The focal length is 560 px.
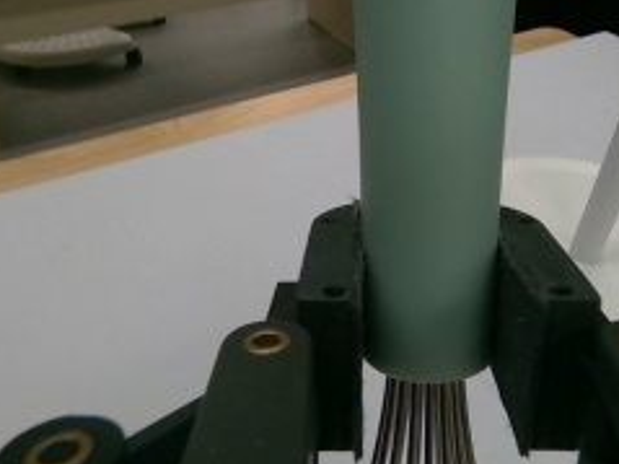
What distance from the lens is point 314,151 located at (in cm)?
44.8

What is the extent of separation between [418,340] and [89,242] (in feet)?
1.079

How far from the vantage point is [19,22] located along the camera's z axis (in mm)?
1321

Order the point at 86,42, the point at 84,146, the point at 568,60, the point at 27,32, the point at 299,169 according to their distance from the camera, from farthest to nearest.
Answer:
the point at 86,42
the point at 27,32
the point at 568,60
the point at 84,146
the point at 299,169

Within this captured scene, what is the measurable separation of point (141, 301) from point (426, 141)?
0.288 meters

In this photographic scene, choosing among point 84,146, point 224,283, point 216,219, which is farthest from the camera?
point 84,146

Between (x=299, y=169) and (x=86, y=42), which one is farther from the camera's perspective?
(x=86, y=42)

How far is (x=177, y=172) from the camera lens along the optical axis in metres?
0.430

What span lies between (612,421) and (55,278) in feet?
1.125

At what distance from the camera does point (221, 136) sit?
0.466m

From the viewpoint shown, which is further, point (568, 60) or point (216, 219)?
point (568, 60)

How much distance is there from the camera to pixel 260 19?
2.207 m

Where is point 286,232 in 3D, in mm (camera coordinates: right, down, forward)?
(-15, 0, 378)

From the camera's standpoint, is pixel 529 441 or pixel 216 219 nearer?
pixel 529 441

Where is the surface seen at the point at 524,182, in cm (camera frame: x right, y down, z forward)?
(15.8, -3.6, 40.0)

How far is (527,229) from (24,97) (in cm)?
197.3

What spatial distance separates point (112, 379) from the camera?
29.8cm

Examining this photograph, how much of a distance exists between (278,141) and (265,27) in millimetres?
1840

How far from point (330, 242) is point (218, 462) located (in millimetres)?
45

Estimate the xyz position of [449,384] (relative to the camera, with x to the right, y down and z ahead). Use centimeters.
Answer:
(2.2, 2.4, 8.8)

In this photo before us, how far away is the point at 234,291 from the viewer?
1.115 ft

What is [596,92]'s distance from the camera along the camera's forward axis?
1.680 ft

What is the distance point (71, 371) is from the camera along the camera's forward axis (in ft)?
0.989
